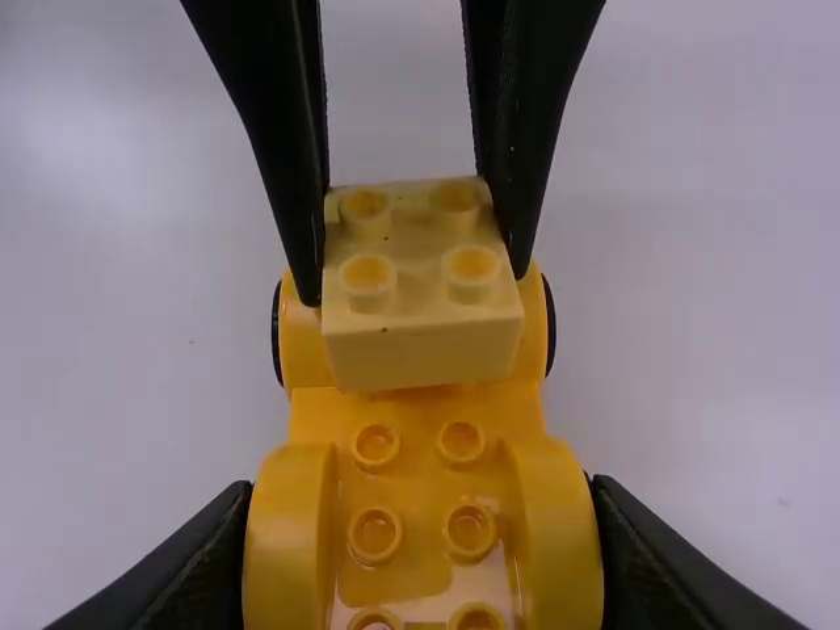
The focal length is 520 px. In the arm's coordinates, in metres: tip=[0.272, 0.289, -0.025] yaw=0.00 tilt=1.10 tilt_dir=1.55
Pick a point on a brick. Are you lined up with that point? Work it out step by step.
Brick: pixel (423, 344)
Spot straight below the gripper: (425, 509)
Gap right in the picture ~ -0.001 m
Gap up in the picture ~ 0.018 m
Picture right, in the arm's axes = (cos(yaw), sin(yaw)) = (cos(0.00), sin(0.00)) = (1.000, 0.000)
Picture up, in the arm's axes = (-sin(yaw), cos(yaw)) = (0.000, 1.000)
Move = gap right * picture right + gap up * picture up = -0.001 * (1.000, 0.000) + 0.018 * (0.000, 1.000) = (-0.001, 0.018) m
Target = tip + move = (0.272, 0.289) + (-0.001, 0.018) = (0.271, 0.307) m
Length of the move = sqrt((-0.001)**2 + 0.018**2) = 0.018 m
Lined up (within 0.02 m)? 0.018 < 0.02, so yes
